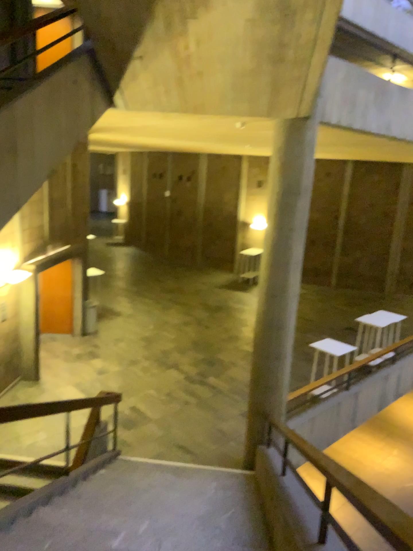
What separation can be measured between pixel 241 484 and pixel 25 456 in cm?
229

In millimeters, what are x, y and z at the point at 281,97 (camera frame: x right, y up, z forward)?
(810, 1836, 4910)

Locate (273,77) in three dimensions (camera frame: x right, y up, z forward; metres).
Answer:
(0.68, 1.95, 4.68)

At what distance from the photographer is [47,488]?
12.7ft

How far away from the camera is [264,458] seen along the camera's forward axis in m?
4.41

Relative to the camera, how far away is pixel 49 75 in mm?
3924

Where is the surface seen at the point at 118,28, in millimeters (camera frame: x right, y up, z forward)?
(-799, 2207, 4219)

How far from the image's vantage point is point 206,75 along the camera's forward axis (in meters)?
4.82

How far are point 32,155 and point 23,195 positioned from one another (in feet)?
1.17

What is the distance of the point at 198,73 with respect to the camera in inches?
189

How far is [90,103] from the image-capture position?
4754 millimetres

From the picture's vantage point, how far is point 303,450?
2619 millimetres

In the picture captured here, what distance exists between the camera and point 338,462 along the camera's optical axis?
2.10 m

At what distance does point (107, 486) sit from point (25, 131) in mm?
3245

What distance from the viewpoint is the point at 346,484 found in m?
1.82

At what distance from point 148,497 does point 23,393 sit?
1.49 m
